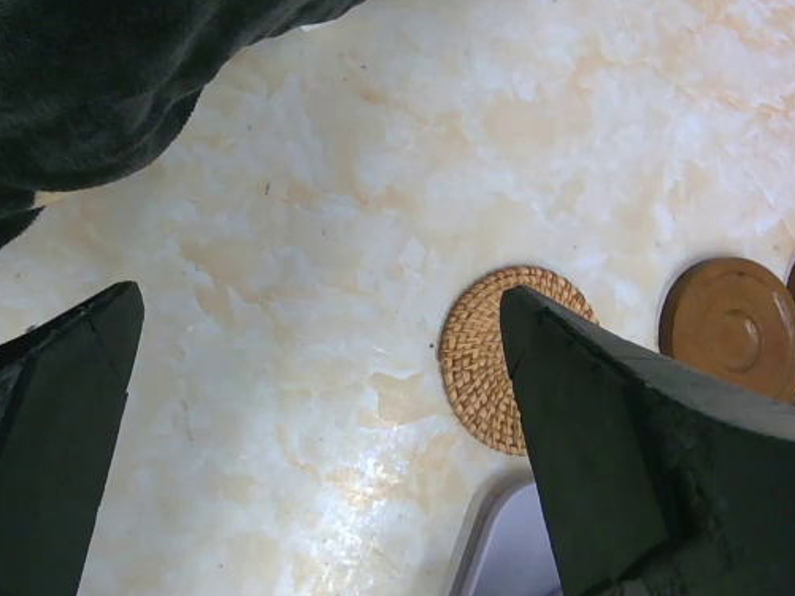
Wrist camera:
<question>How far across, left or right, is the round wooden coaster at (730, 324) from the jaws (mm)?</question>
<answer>right 262 mm</answer>
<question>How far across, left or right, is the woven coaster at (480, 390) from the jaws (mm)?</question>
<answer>right 89 mm</answer>
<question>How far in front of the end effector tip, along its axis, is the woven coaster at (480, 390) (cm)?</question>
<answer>6.9 cm</answer>
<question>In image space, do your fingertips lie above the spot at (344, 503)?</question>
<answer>yes</answer>
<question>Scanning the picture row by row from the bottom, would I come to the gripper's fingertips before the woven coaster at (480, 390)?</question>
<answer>no</answer>
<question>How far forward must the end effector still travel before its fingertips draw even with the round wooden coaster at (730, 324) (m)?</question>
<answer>0.124 m</answer>
